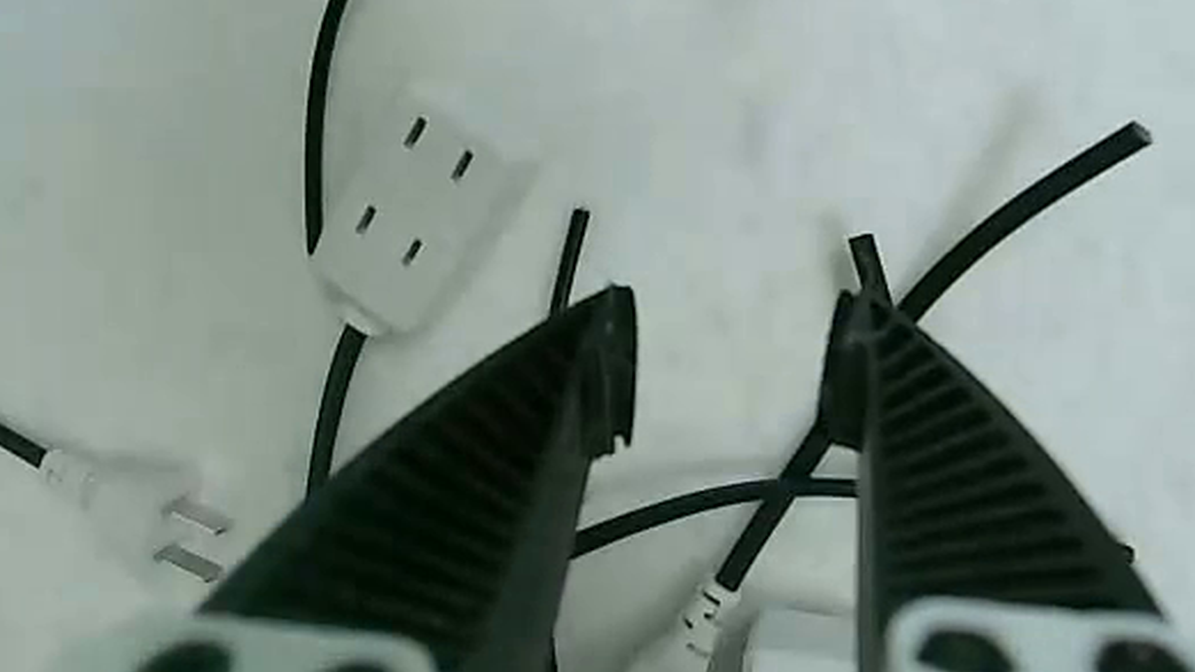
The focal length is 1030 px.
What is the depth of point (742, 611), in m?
0.225
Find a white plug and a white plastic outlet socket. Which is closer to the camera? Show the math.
White plug: pixel (143, 508), depth ≈ 24.6 cm
White plastic outlet socket: pixel (434, 196), depth ≈ 20.9 cm
Comparison: 20.9 < 24.6
Closer: white plastic outlet socket
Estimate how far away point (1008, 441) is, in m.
0.102
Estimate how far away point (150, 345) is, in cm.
25.0
